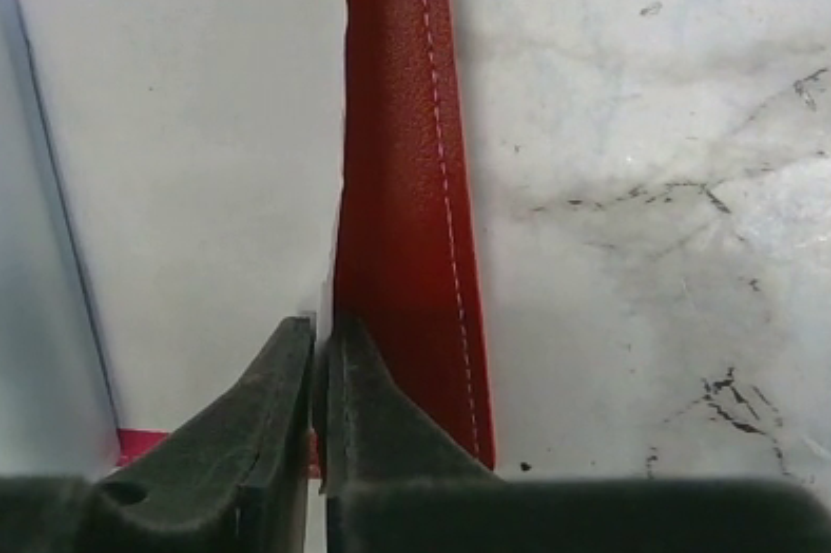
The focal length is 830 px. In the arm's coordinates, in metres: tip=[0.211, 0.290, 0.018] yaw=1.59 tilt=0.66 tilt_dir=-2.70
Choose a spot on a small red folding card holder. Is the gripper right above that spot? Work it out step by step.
Small red folding card holder: at (406, 273)
Where the gripper would land: (334, 327)
Offset right in the picture ~ 0.014 m
Offset up in the picture ~ 0.013 m
Picture right, in the arm's axes = (cos(yaw), sin(yaw)) = (cos(1.59), sin(1.59)) = (-0.019, 1.000)
Picture up, in the arm's axes = (-sin(yaw), cos(yaw)) = (-1.000, -0.019)
Move = offset right * picture right + offset up * picture up = 0.014 * (-0.019, 1.000) + 0.013 * (-1.000, -0.019) = (-0.013, 0.014) m
Target = tip + move = (0.211, 0.290) + (-0.013, 0.014) = (0.198, 0.304) m
Length of the move = sqrt((-0.013)**2 + 0.014**2) = 0.019 m
Lined up (within 0.02 m)? 0.019 < 0.02, so yes
